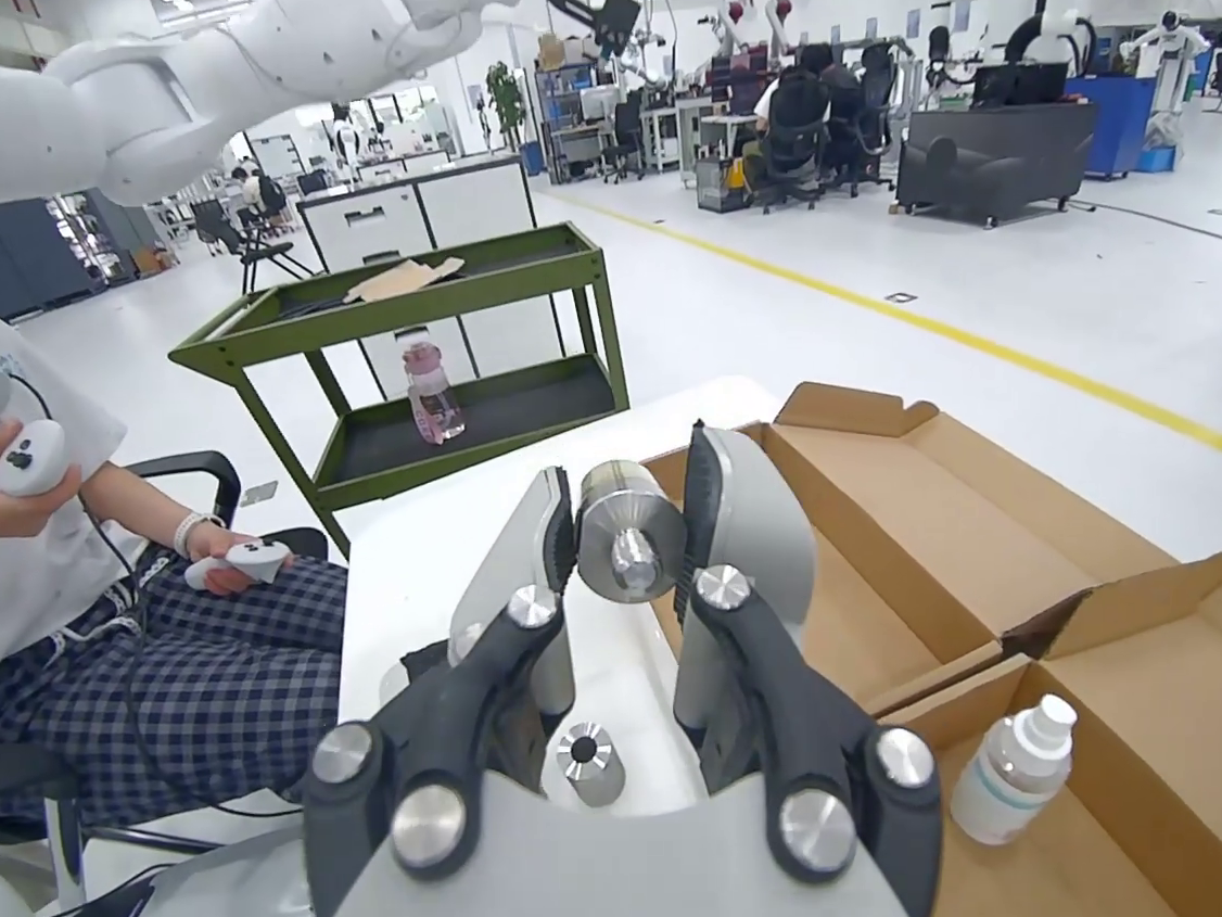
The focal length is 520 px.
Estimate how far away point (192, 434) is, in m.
2.329
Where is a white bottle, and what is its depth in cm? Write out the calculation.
Pixel: (1018, 767)
Edges: (984, 738), (1050, 798)
Span in pixels = √((1050 − 984)² + (798 − 738)²) = 89 px
Physical span ≈ 4.0 cm
Distance = focal length × physical span / span in pixels = 520 × 4.0 / 89 = 23.4 cm
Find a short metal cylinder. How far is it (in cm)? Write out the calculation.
Pixel: (627, 521)
Edges: (578, 530), (683, 533)
Span in pixels = √((683 − 578)² + (533 − 530)²) = 105 px
Physical span ≈ 2.4 cm
Distance = focal length × physical span / span in pixels = 520 × 2.4 / 105 = 11.9 cm
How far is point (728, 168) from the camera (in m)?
4.173
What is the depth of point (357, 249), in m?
1.674
